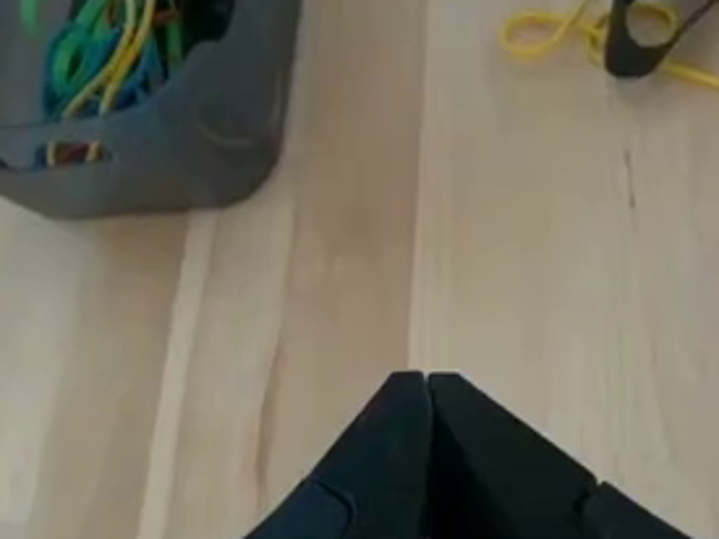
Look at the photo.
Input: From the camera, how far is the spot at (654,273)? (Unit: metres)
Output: It's about 0.265 m away.
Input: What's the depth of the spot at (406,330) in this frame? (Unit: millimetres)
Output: It's 287 mm away.
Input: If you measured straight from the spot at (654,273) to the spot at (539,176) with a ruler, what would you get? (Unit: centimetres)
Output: I'd say 5.2 cm.
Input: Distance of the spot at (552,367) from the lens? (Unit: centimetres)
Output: Roughly 26.5 cm.
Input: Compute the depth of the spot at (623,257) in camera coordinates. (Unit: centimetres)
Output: Estimated at 27.0 cm.
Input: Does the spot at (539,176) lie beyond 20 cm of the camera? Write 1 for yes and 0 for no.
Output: 1
